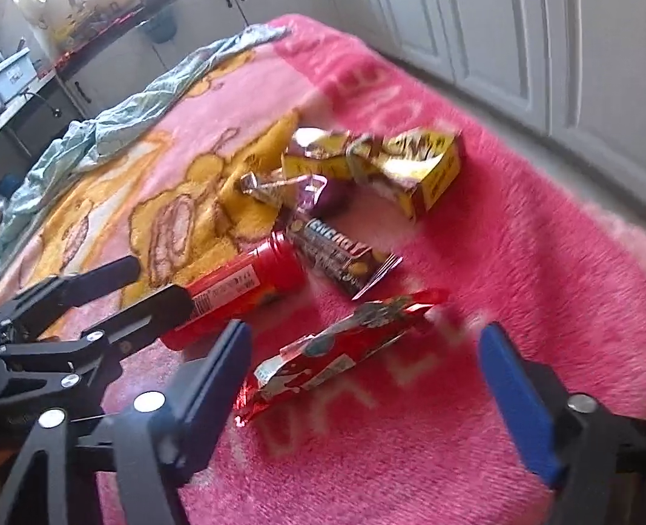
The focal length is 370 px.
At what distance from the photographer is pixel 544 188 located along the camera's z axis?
0.579 ft

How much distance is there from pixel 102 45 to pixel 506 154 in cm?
172.2

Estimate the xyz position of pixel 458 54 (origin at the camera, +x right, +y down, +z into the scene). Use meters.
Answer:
(0.390, -0.613, 0.920)

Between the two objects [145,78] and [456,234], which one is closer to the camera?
[456,234]

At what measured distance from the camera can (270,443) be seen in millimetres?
160

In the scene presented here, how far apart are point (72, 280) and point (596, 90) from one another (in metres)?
0.857

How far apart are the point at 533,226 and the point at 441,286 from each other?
0.056 metres

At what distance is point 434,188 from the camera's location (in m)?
0.189

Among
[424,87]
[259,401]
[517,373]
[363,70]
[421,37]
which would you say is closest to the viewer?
[517,373]

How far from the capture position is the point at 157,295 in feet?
0.504

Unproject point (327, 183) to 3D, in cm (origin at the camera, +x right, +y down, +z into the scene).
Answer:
(0.3, -4.7, 22.0)

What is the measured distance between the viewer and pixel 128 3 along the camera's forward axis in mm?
1427

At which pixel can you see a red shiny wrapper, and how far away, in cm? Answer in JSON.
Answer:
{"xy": [333, 355], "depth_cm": 16.0}

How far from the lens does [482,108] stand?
1.011 m

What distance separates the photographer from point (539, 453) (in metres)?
0.064

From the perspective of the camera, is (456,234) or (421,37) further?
(421,37)

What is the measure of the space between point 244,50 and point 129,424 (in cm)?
61.0

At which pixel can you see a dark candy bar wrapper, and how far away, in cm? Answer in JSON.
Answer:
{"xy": [339, 258], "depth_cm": 19.3}

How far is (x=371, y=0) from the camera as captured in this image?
1.166 meters
